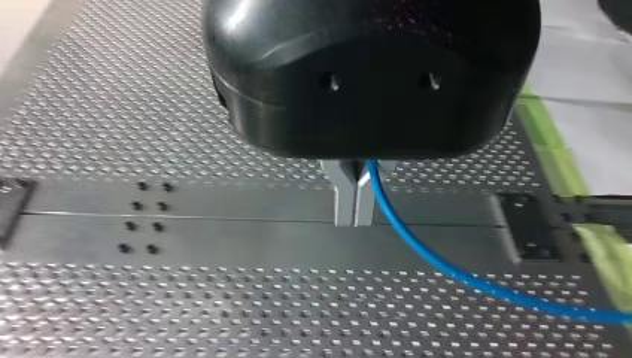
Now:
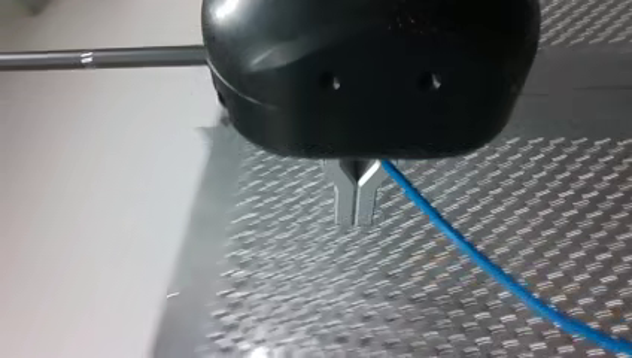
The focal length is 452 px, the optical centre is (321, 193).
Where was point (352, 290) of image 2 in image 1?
out of view
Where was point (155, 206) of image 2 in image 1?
out of view
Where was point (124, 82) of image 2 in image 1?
out of view
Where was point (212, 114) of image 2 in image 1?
out of view
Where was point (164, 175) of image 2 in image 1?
out of view
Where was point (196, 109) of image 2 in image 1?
out of view
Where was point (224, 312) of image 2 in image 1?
out of view
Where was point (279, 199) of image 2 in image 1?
out of view
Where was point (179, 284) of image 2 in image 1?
out of view
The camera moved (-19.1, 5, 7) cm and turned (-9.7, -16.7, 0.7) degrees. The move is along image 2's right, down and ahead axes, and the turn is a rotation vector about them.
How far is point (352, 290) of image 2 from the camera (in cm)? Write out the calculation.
Same point in image 1: out of view, so can't triangulate
Depth by eye ≈ 40.1 cm
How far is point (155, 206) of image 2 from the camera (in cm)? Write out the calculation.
Same point in image 1: out of view, so can't triangulate
Depth by eye ≈ 50.1 cm
